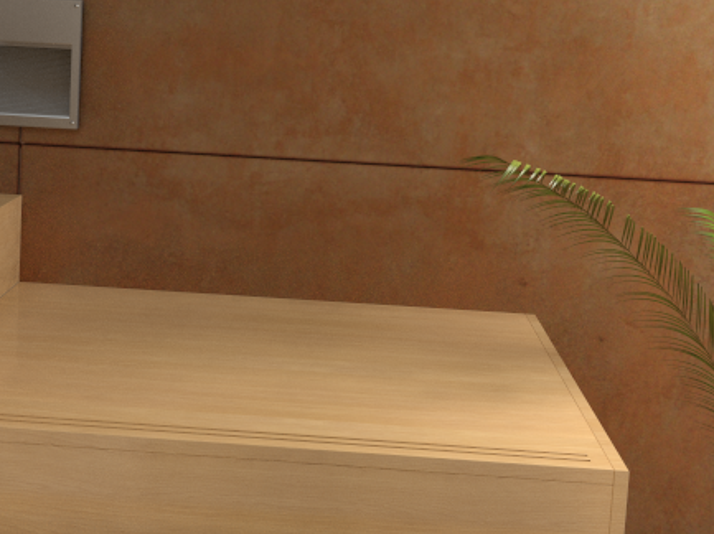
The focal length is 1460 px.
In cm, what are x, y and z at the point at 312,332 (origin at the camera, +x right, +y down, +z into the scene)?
(-8, 12, 269)

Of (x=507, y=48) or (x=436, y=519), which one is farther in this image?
(x=507, y=48)

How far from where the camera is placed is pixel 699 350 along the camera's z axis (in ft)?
8.87

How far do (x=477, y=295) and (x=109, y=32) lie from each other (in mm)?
909

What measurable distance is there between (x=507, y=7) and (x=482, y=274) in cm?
53

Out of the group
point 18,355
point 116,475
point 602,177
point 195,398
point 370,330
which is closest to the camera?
point 116,475

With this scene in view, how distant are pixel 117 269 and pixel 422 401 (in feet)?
3.05

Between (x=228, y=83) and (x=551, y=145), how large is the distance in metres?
0.65

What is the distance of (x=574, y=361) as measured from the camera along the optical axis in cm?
300

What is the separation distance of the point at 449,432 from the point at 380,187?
0.91m

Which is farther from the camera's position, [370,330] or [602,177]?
[602,177]

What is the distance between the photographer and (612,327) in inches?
118

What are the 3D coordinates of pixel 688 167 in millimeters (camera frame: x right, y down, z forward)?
(651, -199, 2932)

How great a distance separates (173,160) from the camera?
9.59 feet

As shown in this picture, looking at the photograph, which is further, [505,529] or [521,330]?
[521,330]

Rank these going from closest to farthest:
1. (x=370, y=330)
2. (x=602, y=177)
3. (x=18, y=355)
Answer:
(x=18, y=355), (x=370, y=330), (x=602, y=177)

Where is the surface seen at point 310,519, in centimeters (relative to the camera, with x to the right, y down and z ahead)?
(-6, 34, 201)

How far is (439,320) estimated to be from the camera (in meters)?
2.86

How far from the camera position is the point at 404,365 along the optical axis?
2493 millimetres

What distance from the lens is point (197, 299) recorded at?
2.91m

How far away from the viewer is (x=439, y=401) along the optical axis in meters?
2.28

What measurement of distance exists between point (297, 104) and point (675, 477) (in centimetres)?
107

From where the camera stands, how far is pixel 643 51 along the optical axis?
9.49 feet
